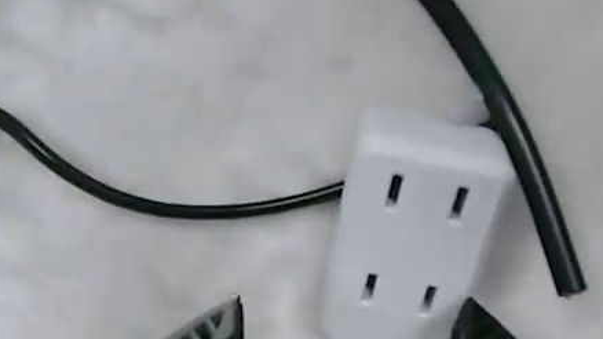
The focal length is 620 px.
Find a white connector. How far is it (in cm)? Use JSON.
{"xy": [428, 179], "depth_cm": 12.1}
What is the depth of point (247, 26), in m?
0.130
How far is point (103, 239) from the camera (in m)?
0.154
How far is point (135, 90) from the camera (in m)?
0.138
